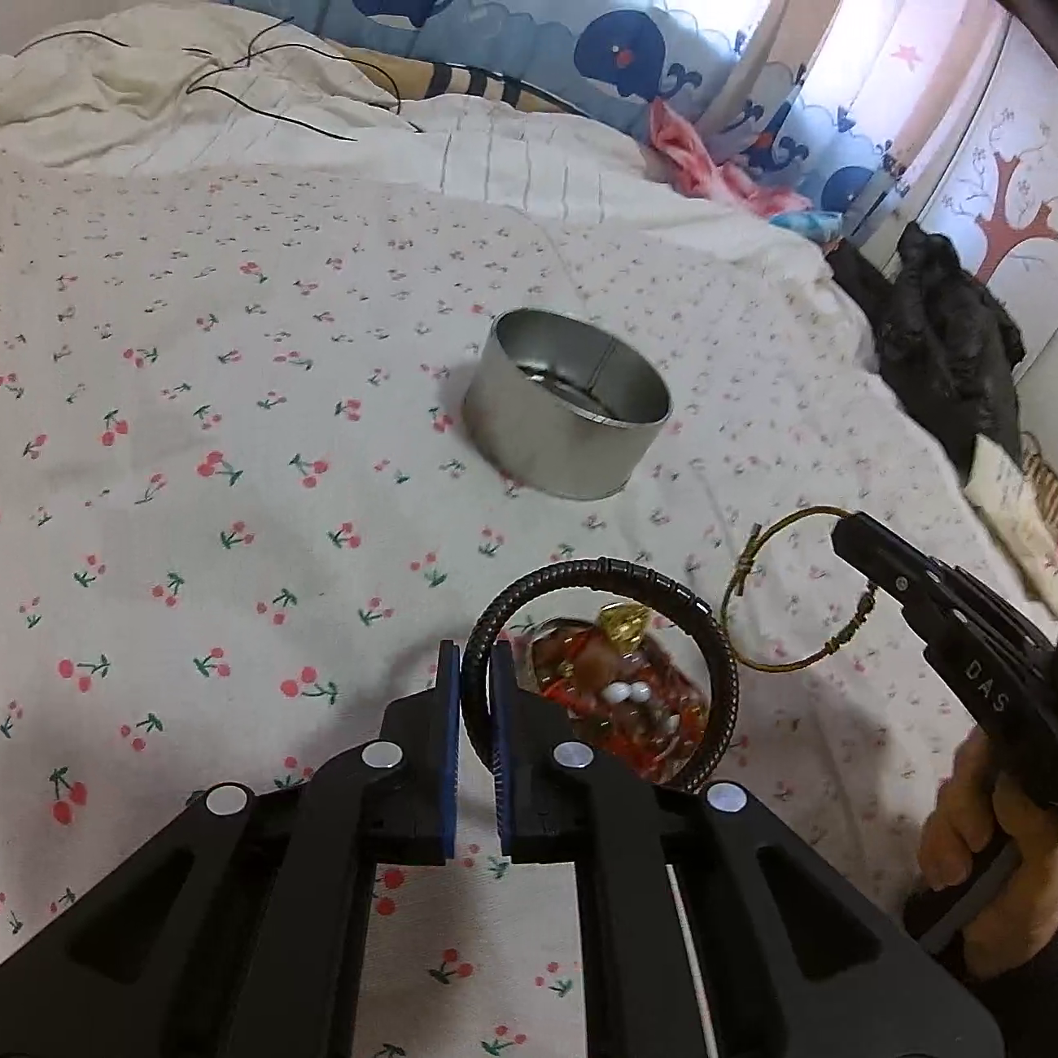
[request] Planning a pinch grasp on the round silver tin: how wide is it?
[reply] 9.2cm
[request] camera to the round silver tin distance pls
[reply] 20.5cm
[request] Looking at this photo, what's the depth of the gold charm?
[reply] 18.1cm
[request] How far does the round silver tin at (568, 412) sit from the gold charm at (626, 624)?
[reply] 9.0cm
